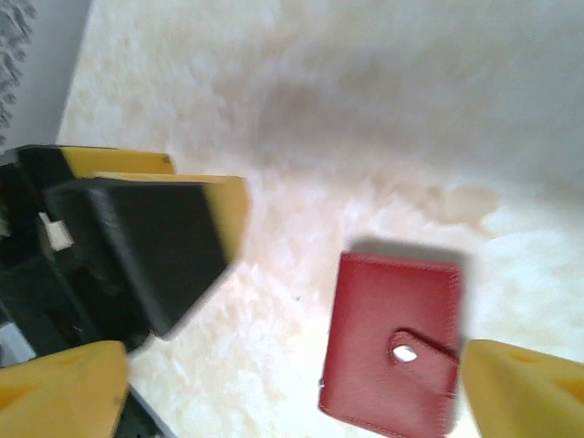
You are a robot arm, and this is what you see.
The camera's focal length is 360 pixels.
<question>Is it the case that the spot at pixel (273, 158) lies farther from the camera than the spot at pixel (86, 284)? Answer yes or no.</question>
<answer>yes</answer>
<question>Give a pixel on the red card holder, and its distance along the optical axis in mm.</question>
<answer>(392, 350), 212 millimeters</answer>
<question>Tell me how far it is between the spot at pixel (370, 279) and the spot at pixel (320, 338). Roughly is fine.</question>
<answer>64 millimeters</answer>
